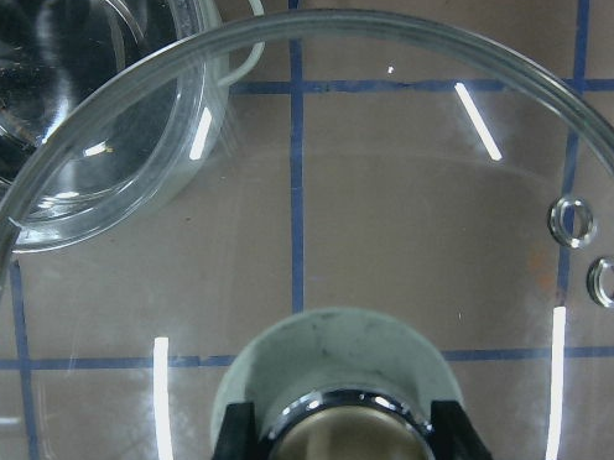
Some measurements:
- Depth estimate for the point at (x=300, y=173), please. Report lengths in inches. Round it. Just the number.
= 19
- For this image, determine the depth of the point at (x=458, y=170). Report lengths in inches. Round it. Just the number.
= 19
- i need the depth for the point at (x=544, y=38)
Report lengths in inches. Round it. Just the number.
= 19
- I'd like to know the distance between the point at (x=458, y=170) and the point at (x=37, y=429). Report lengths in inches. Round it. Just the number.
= 17
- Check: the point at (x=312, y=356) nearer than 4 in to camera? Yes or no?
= no
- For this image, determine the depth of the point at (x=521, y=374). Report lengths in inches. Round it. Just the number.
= 21
